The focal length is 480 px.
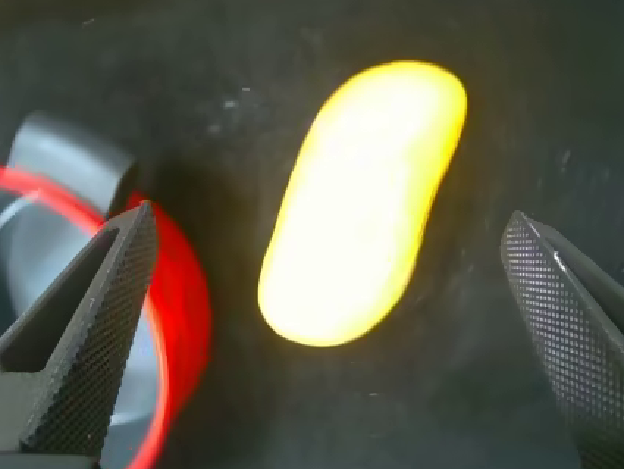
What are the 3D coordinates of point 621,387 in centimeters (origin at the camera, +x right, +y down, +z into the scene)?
(5.2, 2.6, 8.1)

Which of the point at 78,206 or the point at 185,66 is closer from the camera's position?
the point at 78,206

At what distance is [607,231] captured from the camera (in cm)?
20.6

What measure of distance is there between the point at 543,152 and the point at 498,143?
0.062 feet

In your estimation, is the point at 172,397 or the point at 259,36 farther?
the point at 259,36

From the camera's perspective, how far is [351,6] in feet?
0.675

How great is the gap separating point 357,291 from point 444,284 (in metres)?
0.057

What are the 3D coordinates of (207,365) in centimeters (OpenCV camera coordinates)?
(-5.3, 6.6, 23.7)

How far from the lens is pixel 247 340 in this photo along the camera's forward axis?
232mm

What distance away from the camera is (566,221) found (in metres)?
0.208

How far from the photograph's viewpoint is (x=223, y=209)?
22.4cm

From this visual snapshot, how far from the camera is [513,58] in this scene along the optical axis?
0.202 metres

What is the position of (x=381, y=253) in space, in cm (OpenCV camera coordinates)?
(2.5, 0.7, 17.6)

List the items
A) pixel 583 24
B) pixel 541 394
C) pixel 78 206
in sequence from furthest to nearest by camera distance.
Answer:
pixel 541 394 > pixel 583 24 > pixel 78 206

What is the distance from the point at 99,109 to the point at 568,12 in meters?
0.208

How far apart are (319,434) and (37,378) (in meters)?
0.182

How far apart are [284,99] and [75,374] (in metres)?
0.161

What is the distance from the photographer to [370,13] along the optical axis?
20.6 centimetres

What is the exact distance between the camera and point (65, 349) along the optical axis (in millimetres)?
81

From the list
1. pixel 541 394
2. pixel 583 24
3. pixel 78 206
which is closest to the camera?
pixel 78 206

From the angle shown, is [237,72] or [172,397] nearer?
[172,397]

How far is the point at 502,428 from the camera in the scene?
0.222 m
